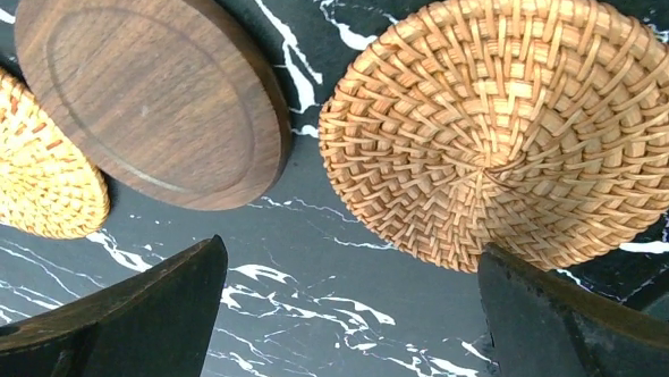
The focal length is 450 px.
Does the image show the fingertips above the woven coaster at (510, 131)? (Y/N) N.
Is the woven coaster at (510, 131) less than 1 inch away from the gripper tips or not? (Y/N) N
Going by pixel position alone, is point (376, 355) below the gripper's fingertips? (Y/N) Y.
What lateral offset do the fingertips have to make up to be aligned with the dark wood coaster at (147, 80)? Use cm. 6.0 centimeters left, roughly.
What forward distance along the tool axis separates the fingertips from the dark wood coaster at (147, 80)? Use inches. 1.1 inches more.
